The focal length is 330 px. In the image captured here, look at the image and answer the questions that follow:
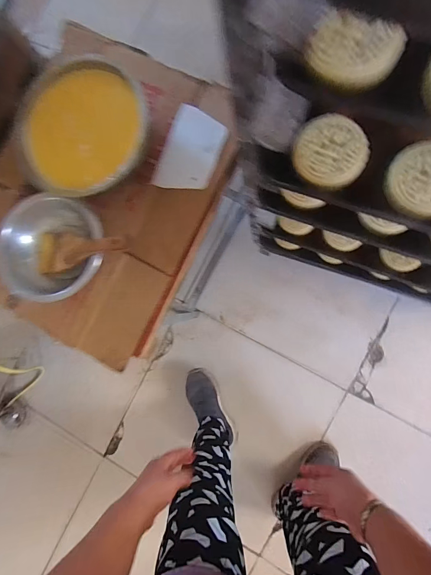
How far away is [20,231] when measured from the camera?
1.868 ft

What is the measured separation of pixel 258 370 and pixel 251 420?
16.4cm

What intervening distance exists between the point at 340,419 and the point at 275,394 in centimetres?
21.2

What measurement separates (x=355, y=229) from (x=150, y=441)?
3.339ft

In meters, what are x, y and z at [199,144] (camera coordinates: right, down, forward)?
(-0.029, -0.253, 0.585)

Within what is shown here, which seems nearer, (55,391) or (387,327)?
(387,327)

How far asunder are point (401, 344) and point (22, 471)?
1.373 m

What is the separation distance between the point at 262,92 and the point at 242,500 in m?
1.189

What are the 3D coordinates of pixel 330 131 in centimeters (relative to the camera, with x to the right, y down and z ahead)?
(11.6, -15.7, 33.3)

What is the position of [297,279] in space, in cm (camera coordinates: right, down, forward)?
(25.9, -2.5, 104.8)

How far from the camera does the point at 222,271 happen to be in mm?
1073

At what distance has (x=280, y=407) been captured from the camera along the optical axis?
3.565 ft

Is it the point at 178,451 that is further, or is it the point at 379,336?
the point at 379,336

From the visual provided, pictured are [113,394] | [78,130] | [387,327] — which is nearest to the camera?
[78,130]

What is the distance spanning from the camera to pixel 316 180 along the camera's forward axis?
1.120 ft

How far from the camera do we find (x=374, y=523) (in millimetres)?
441

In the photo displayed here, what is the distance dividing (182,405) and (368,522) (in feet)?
2.513

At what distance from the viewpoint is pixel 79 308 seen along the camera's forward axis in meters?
0.591

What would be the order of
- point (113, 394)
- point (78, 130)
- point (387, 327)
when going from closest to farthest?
point (78, 130)
point (387, 327)
point (113, 394)

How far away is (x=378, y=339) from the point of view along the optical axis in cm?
102.8

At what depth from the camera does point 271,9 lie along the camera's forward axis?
7.04 inches

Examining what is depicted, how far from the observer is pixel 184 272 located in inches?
23.43

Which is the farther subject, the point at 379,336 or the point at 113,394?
the point at 113,394
